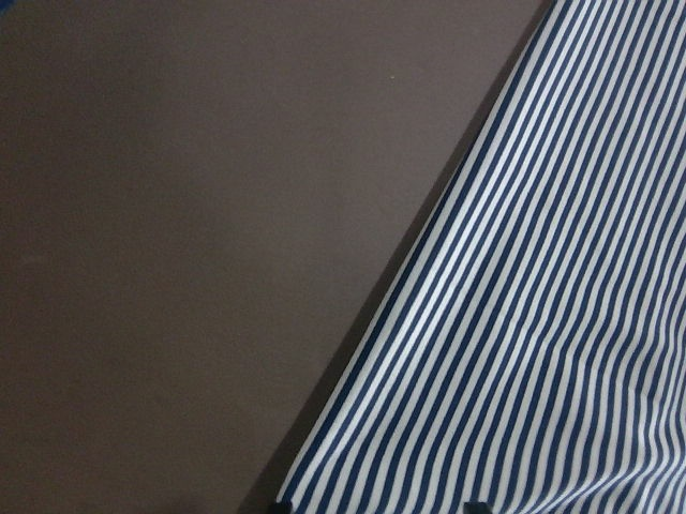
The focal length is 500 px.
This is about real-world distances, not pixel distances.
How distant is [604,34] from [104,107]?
0.223 metres

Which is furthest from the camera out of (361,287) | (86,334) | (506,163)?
(506,163)

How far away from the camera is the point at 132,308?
17.2 centimetres

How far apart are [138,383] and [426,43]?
0.176m

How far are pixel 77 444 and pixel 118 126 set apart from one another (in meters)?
0.109

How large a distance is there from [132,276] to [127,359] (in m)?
0.028

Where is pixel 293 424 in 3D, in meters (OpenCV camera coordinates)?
(-0.018, 0.060, 0.182)

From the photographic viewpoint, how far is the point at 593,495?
209mm

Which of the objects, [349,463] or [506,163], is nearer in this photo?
[349,463]

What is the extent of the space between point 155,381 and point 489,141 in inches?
6.40

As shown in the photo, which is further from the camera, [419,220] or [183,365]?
[419,220]

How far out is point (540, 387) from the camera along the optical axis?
207 mm

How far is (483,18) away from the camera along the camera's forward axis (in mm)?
222

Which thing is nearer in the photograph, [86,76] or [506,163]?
[86,76]

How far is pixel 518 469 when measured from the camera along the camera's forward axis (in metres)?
0.200

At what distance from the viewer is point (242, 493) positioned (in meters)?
0.175

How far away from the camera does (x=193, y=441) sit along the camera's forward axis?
17.3cm

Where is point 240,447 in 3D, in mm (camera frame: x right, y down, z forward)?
(-36, 66, 177)

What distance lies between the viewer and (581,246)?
8.70 inches

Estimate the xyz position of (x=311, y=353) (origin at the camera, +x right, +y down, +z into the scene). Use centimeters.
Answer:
(-1.2, 3.5, 18.6)

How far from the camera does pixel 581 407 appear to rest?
0.691ft

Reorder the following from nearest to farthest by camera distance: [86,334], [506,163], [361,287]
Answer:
[86,334], [361,287], [506,163]

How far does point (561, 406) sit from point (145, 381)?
165mm
